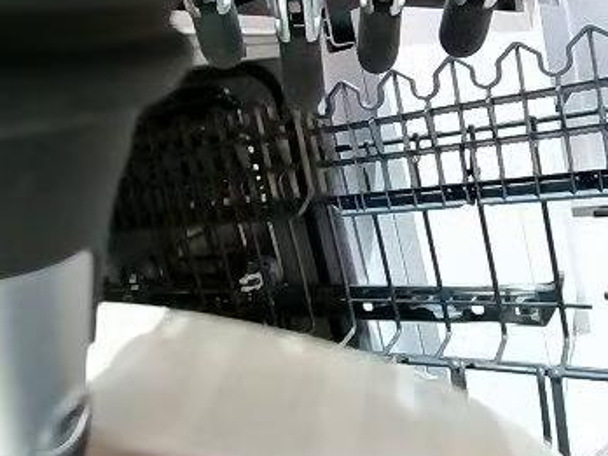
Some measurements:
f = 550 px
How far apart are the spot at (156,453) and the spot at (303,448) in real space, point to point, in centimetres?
3.2 cm

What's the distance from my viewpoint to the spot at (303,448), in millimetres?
127 mm

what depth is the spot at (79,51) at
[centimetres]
6.0 cm

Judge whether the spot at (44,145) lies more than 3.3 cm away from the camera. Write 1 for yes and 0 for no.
1

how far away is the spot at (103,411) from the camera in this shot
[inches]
5.3 in

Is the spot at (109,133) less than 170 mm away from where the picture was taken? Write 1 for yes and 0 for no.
1

